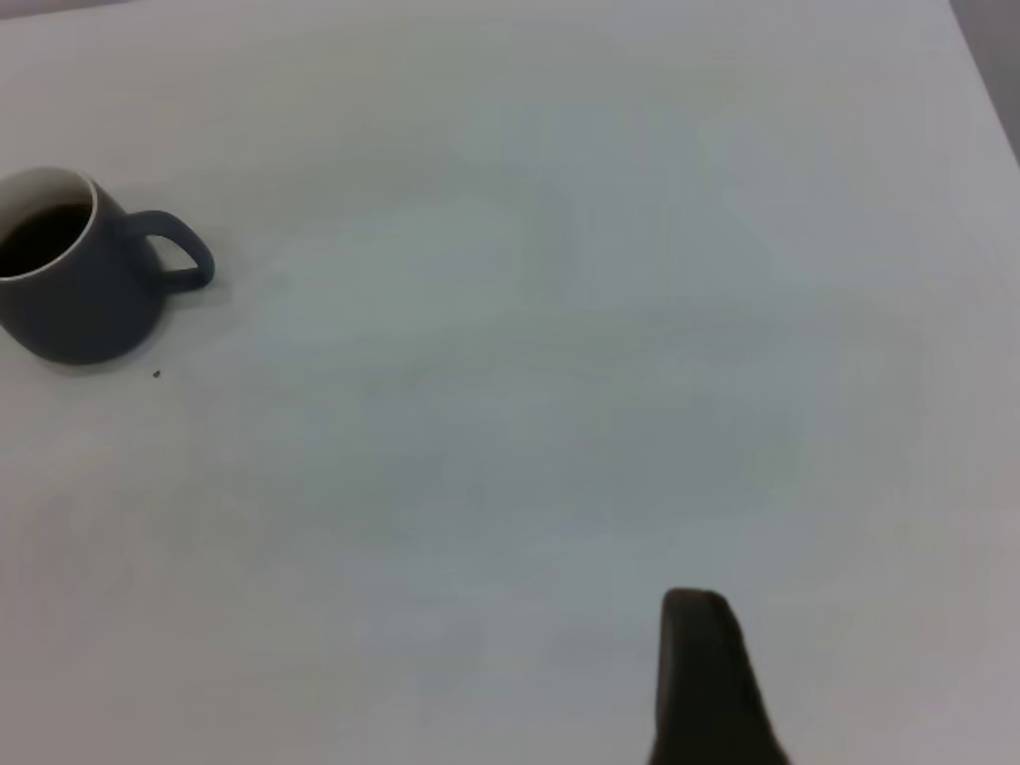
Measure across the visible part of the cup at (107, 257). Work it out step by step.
True size ≈ 9.6 cm
Endpoints: (107, 195), (107, 360)
Size in the image = 360 − 195 = 165 px
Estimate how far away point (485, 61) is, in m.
0.658
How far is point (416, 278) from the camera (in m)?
0.576
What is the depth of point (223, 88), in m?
0.661
